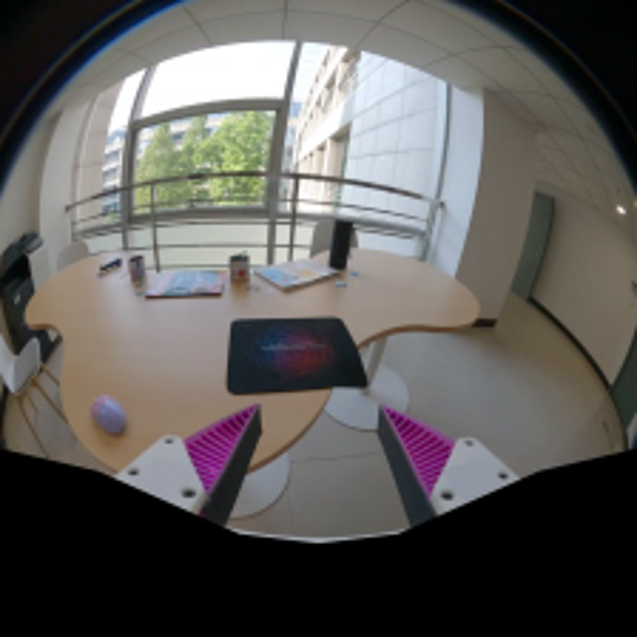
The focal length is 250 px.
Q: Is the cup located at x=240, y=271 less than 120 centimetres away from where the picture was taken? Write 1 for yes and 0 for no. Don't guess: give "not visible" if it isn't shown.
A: 1
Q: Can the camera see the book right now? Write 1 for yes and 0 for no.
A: 1
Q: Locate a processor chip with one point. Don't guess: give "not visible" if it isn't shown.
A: not visible
